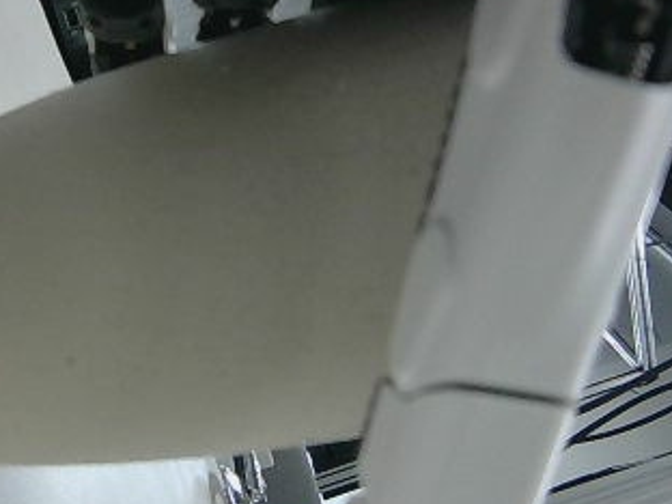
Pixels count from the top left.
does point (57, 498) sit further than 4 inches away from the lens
Yes
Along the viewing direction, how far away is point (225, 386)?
6.2 inches
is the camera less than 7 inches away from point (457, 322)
Yes
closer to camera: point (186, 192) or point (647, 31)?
Point (647, 31)
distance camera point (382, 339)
6.3 inches
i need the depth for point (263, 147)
6.0 inches
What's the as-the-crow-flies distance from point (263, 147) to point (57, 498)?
5.1 inches
